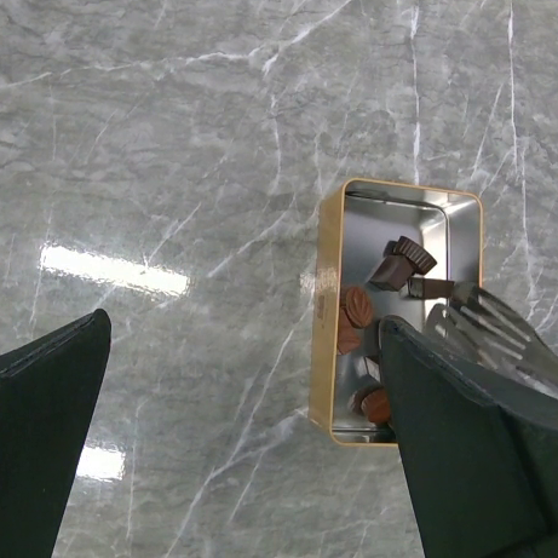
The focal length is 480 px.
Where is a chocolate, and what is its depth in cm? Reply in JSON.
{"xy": [424, 262], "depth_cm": 37.5}
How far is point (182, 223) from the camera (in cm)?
36.7
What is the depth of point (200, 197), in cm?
37.2
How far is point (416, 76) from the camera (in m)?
0.420
